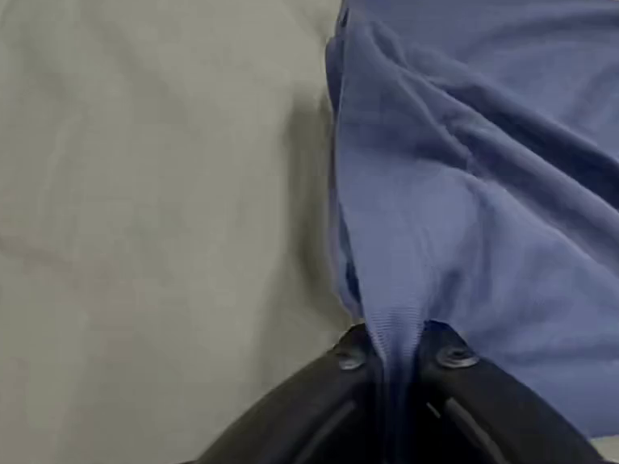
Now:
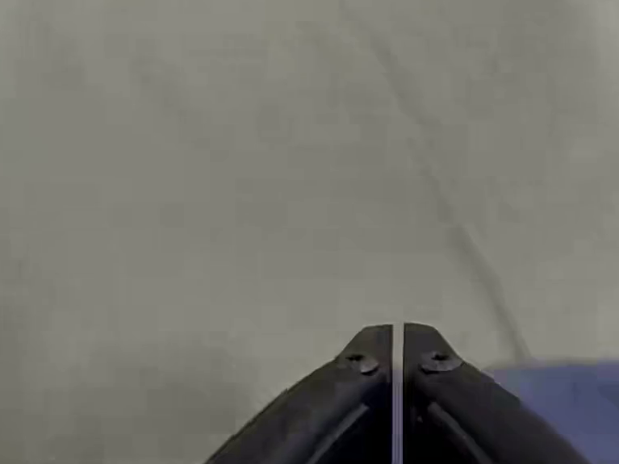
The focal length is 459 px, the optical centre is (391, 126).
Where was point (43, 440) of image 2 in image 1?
[52, 369]
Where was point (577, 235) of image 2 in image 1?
hidden
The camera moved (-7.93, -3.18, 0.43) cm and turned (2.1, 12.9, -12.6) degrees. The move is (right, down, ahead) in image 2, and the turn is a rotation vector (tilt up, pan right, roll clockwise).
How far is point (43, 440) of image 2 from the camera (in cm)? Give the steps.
In image 1: (52, 369)
Lens distortion: too large to triangulate
Estimated depth ≈ 9.8 cm
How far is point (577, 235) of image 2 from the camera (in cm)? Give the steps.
In image 1: hidden, so can't triangulate
Estimated depth ≈ 25.8 cm
